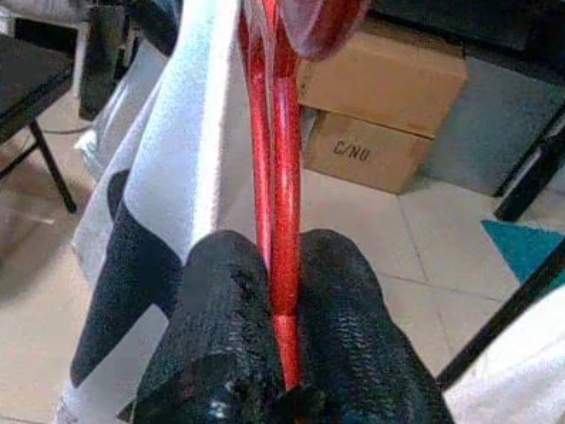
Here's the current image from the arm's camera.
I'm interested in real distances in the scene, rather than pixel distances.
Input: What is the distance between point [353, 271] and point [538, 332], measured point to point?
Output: ~53.3 cm
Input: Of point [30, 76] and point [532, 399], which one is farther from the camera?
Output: Point [30, 76]
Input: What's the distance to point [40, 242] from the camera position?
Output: ~121.6 cm
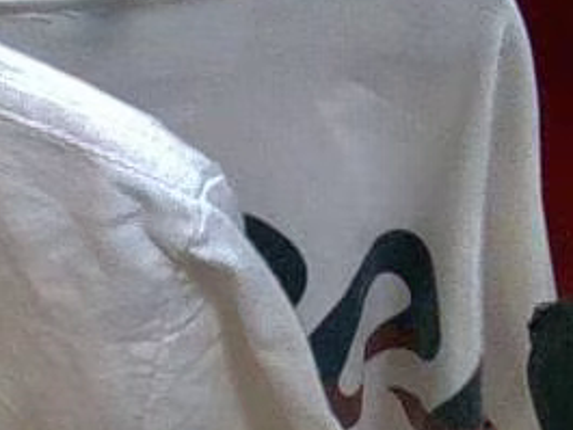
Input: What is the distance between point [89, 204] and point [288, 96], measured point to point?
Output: ~11.4 cm
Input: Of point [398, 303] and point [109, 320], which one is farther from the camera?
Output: Point [398, 303]
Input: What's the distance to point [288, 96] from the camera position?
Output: ~27.5 cm
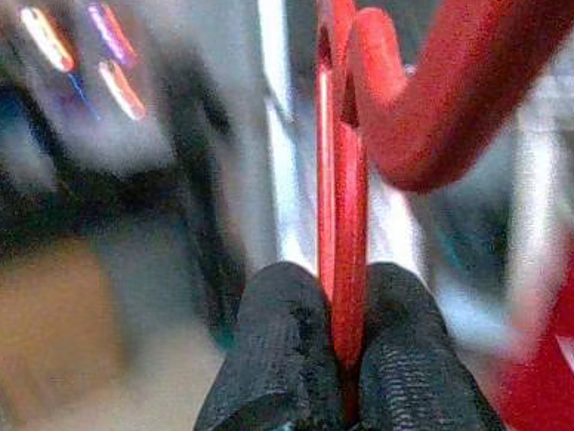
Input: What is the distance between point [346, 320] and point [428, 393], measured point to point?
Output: ~1.6 cm
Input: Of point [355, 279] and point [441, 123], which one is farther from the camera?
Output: Point [355, 279]
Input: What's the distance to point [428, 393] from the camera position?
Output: ~6.3 cm
